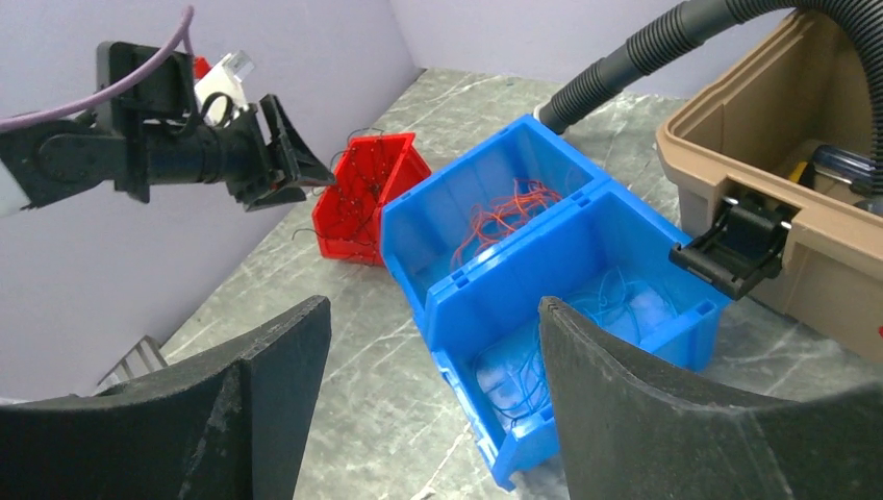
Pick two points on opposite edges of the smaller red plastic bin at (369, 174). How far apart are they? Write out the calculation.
True span ≈ 19.8 cm
Edge pixels: (336, 258), (403, 133)
Span in pixels = √((403 − 336)² + (258 − 133)²) = 142 px
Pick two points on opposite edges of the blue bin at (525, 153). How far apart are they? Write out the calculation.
True span ≈ 24.3 cm
Edge pixels: (395, 277), (562, 140)
Span in pixels = √((562 − 395)² + (277 − 140)²) = 216 px
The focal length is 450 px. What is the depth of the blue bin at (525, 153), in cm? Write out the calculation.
Distance = focal length × true span / span in pixels = 450 × 24.3 / 216 = 50.6 cm
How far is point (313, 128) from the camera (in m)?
0.826
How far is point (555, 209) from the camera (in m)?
0.428
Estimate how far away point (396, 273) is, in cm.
53.6
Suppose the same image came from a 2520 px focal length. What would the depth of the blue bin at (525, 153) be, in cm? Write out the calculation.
Distance = focal length × true span / span in pixels = 2520 × 24.3 / 216 = 283.5 cm
